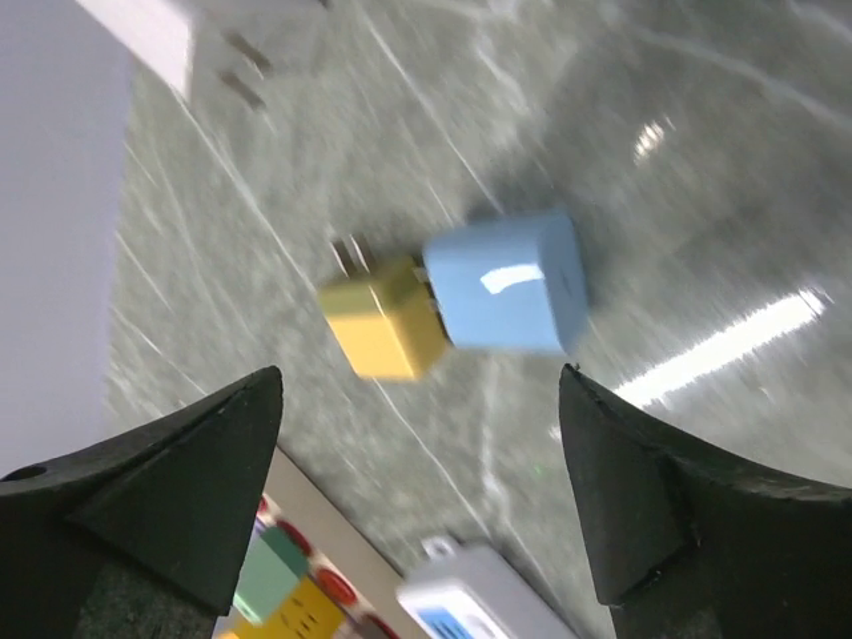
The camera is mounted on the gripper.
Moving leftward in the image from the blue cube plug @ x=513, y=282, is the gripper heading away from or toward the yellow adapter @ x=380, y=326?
Toward
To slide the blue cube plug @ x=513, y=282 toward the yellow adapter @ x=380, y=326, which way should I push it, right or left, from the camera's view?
Left
